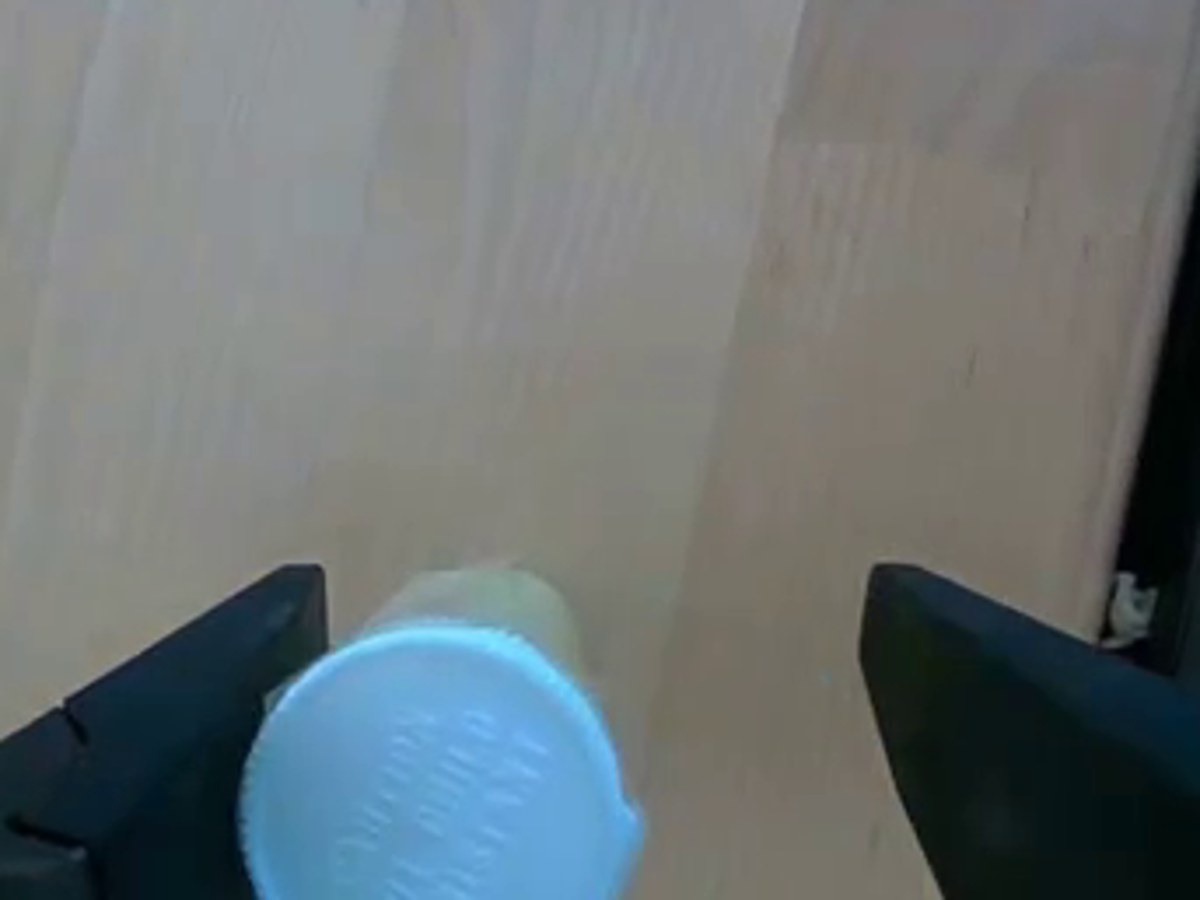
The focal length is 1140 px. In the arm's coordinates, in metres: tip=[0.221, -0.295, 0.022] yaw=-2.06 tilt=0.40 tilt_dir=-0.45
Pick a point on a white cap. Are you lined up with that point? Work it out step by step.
White cap: at (442, 821)
Going straight down, the gripper lands at: (590, 624)
Error right in the image ≈ -0.012 m
Error up in the image ≈ -0.009 m
Image right, in the arm's axes = (cos(yaw), sin(yaw)) = (cos(-2.06), sin(-2.06)) = (-0.470, -0.883)
Image up, in the arm's axes = (-sin(yaw), cos(yaw)) = (0.883, -0.470)
Move = error right × image right + error up × image up = -0.012 × (-0.470, -0.883) + (-0.009) × (0.883, -0.470) = (-0.002, 0.015) m
Target = tip + move = (0.221, -0.295) + (-0.002, 0.015) = (0.219, -0.280) m
Distance to move = √((-0.002)² + 0.015²) = 0.015 m
Lined up (within 0.02 m)? 0.015 < 0.02, so yes
